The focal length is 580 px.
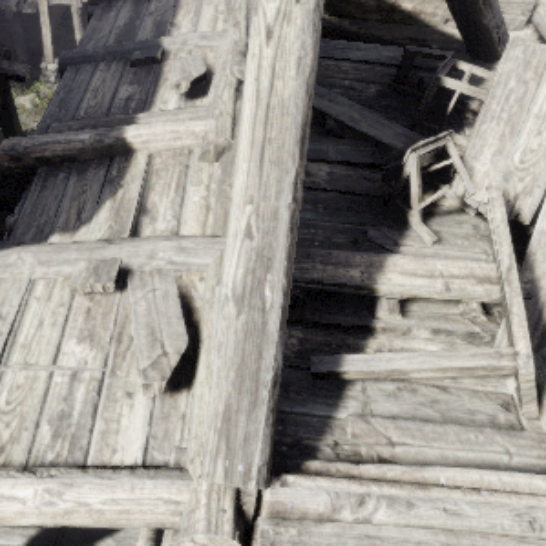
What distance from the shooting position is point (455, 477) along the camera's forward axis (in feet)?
12.9

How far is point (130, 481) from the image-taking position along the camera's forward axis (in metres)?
3.54

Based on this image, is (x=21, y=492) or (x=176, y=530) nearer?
(x=21, y=492)

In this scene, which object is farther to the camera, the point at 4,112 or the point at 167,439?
the point at 4,112

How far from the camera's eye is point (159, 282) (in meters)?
4.95

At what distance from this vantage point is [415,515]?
11.9 feet

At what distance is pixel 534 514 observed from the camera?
12.3 feet

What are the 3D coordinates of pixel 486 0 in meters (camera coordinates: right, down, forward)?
(2.22, -2.84, 7.31)

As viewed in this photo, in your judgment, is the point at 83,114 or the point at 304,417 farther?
the point at 83,114

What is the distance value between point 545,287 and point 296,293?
1.99m

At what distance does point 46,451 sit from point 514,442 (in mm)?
3344

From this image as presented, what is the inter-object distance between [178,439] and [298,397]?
977 mm

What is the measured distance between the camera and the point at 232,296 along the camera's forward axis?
144 inches

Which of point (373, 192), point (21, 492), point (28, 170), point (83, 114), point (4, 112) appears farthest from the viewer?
point (4, 112)

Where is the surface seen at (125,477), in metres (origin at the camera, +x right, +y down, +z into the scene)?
(-0.97, 1.34, 3.57)

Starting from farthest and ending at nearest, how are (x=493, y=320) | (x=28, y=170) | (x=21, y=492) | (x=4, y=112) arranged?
1. (x=4, y=112)
2. (x=28, y=170)
3. (x=493, y=320)
4. (x=21, y=492)

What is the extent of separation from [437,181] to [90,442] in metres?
4.01

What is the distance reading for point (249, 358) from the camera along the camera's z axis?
3.53 metres

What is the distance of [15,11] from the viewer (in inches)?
773

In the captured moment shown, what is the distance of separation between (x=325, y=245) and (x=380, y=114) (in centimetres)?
222

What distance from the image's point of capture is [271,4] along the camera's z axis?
4.05m

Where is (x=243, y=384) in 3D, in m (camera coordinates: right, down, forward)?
(-0.19, 0.69, 3.50)

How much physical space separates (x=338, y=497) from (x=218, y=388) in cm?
102
